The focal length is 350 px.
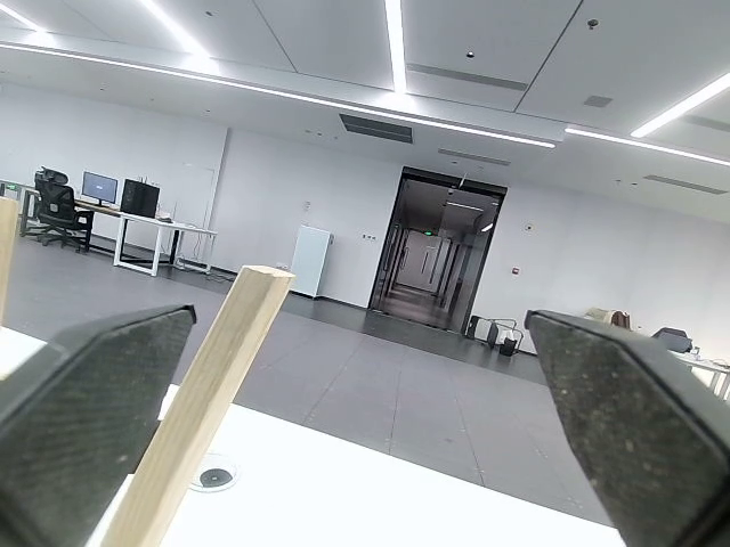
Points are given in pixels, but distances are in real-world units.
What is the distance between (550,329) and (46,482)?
0.117m

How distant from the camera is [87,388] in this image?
7.0 cm

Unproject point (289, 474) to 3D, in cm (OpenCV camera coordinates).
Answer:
(-8.1, 19.6, 37.5)

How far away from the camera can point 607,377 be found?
0.078 m

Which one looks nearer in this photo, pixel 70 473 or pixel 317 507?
pixel 70 473

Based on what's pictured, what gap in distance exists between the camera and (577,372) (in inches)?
3.39

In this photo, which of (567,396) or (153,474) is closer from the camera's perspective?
(567,396)

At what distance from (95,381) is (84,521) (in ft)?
0.104

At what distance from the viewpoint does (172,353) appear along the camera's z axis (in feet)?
0.322

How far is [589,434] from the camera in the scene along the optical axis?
8.4 cm

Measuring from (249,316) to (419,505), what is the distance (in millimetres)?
318

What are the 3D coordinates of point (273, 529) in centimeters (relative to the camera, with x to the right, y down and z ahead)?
(-8.1, 21.0, 30.9)

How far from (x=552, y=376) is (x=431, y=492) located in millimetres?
376

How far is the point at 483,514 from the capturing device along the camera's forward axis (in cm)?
39.0

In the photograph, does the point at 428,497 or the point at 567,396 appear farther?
the point at 428,497

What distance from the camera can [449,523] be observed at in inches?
14.33

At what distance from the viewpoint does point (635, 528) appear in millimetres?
72

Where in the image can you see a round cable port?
(215,471)
